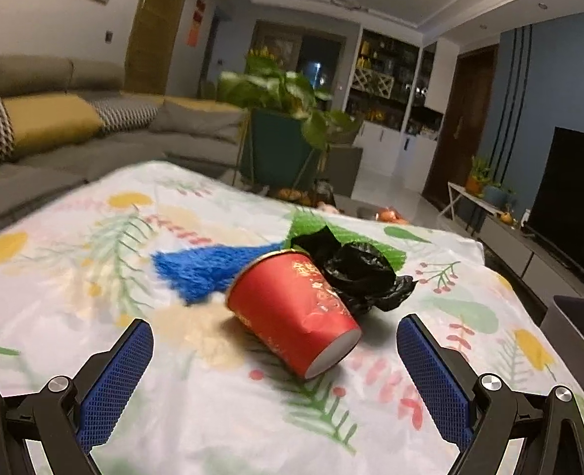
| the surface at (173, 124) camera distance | 187.5 cm |
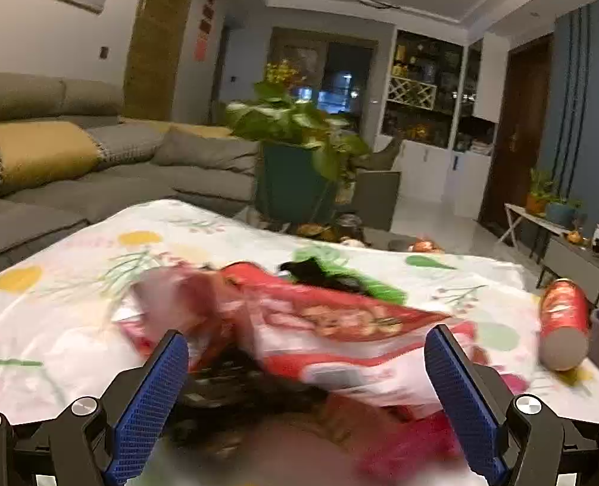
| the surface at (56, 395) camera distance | 19.1 cm |
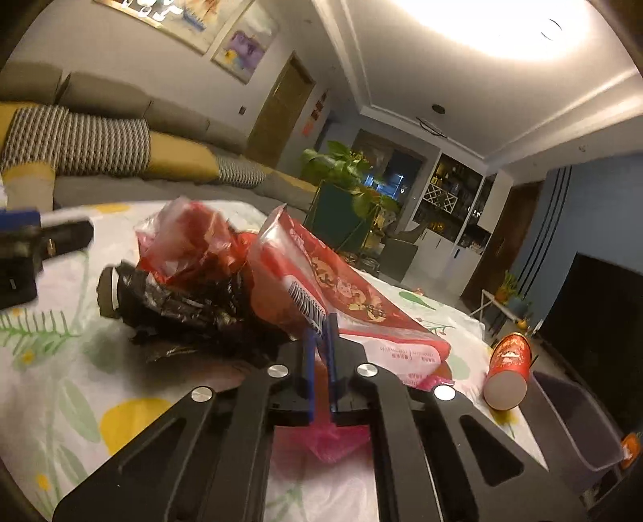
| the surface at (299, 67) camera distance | 251.1 cm |
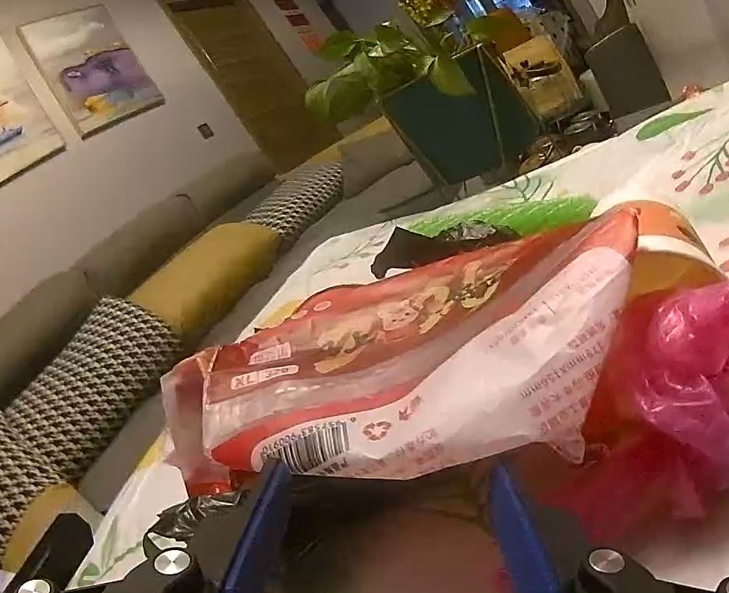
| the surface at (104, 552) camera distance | 32.6 cm |
